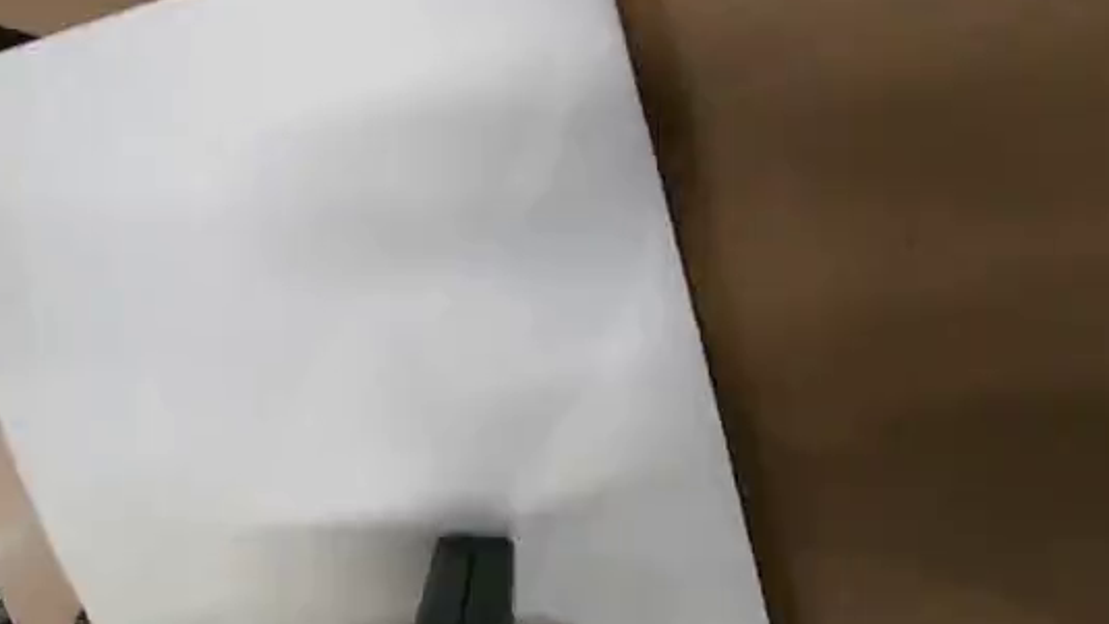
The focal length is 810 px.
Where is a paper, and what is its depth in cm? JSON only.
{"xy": [303, 241], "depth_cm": 13.9}
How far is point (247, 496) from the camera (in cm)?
15.1
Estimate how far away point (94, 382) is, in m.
0.148
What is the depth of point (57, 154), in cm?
13.6
